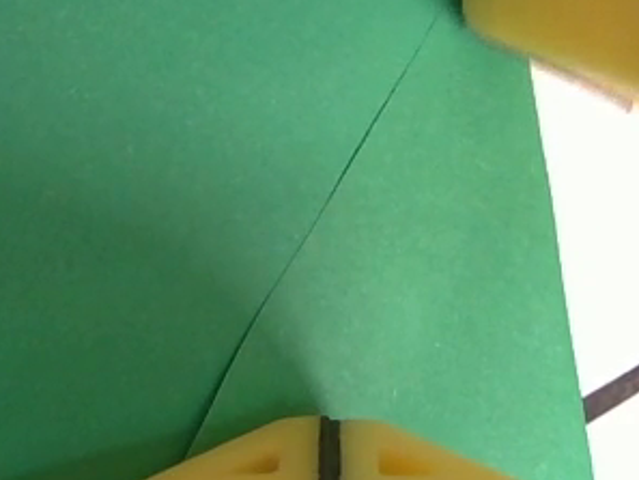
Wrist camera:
<question>So which is further, the point at (375, 461) or the point at (463, 91)?</question>
<answer>point at (463, 91)</answer>
<question>Tell me how far into the scene the paper located at (63, 41) sits, measured from the camera. Give it in inches. A rough figure will do. Number only.</question>
<answer>3</answer>
<question>Of the point at (41, 166) and the point at (566, 373), which sits deeper in the scene?</question>
<answer>point at (566, 373)</answer>
<question>Distance of the point at (566, 373) relative to the paper located at (63, 41), in inches? A rough figure will do. Number only.</question>
<answer>3</answer>
<question>Where along the depth axis is the point at (149, 317), counting from the camera, in inches? A rough figure will do. Number only.</question>
<answer>3</answer>
<question>Find the depth of the point at (125, 190). Give it in inches. A rough figure will do. Number only.</question>
<answer>3</answer>
